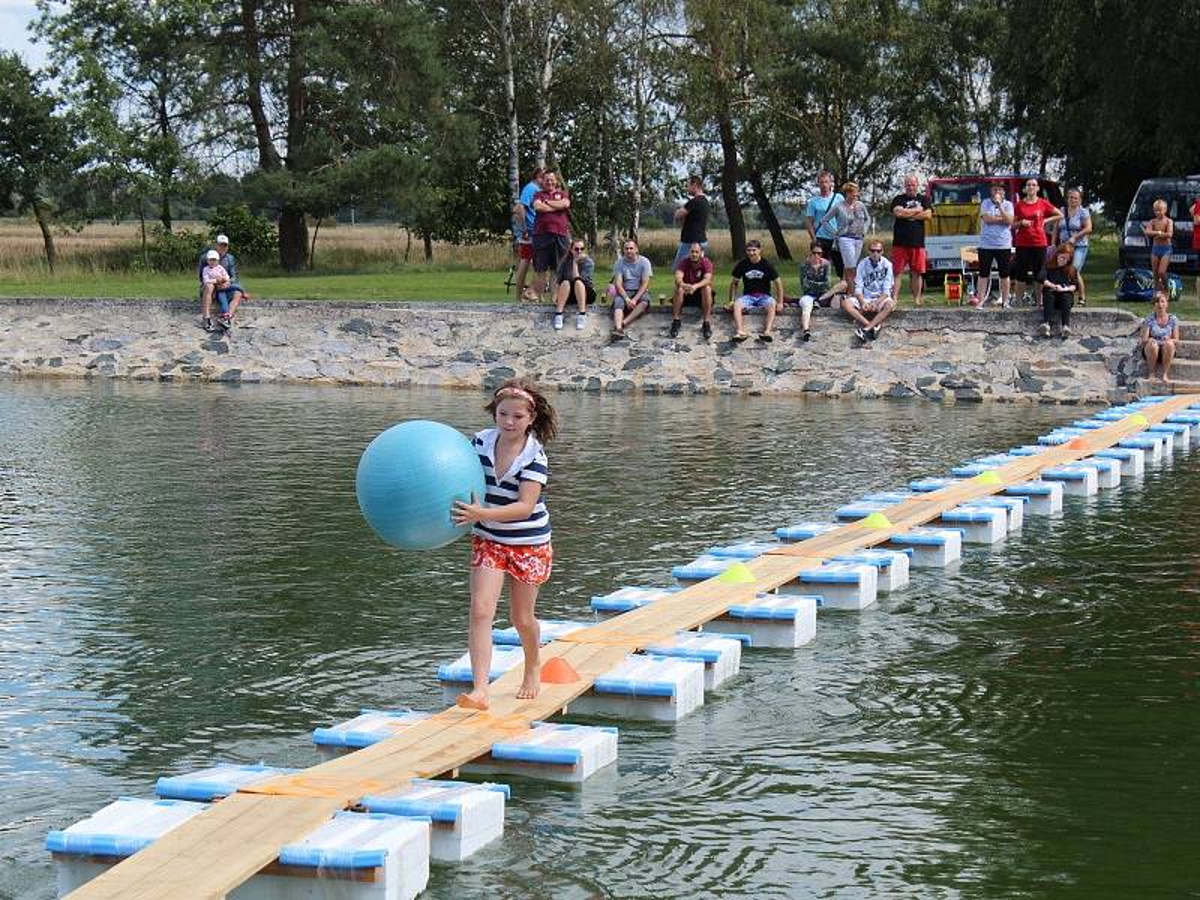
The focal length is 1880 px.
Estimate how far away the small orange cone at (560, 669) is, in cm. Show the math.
Endpoints: (540, 674), (579, 674)
Physical span ≈ 16.1 cm
Span in pixels = 579 - 540 = 39 px
Depth = focal length · physical span / span in pixels = 1880 · 16.1 / 39 = 776.1 cm
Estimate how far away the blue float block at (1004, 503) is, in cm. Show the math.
Endpoints: (973, 500), (1019, 529)
Physical span ≈ 36.7 cm
Span in pixels = √((1019 - 973)² + (529 - 500)²) = 54 px
Depth = focal length · physical span / span in pixels = 1880 · 36.7 / 54 = 1277.7 cm
